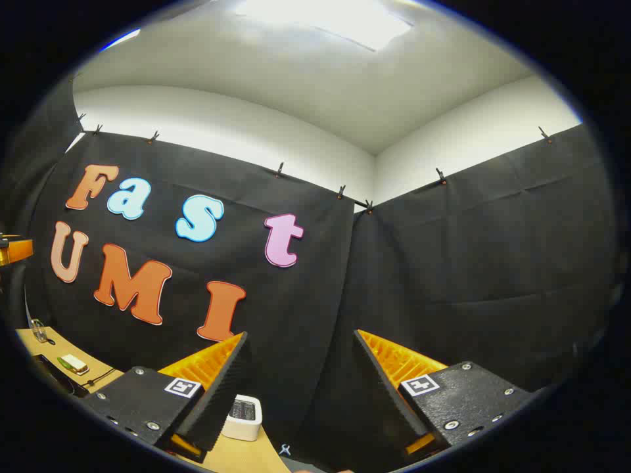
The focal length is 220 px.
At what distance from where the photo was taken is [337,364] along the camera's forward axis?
28.40 inches

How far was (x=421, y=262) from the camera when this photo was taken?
0.712m

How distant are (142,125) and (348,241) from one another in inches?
76.03

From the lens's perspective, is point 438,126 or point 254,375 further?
point 438,126

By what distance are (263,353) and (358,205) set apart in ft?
3.143

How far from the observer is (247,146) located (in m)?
1.580

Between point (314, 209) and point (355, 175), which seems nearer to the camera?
point (314, 209)

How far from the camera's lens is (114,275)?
21.09 inches

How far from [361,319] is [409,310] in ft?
0.671

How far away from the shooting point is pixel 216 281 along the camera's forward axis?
28.62 inches

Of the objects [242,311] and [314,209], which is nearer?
[242,311]

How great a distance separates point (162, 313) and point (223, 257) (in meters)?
0.351

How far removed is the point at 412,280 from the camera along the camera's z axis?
708 mm

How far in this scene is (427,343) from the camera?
1.758 ft

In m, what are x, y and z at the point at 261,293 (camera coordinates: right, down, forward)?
(-0.206, 0.245, 0.787)

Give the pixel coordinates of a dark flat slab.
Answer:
(52,376)

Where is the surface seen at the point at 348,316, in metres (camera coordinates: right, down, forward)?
(0.142, 0.370, 0.837)

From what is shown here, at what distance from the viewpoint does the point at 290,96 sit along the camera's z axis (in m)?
1.626
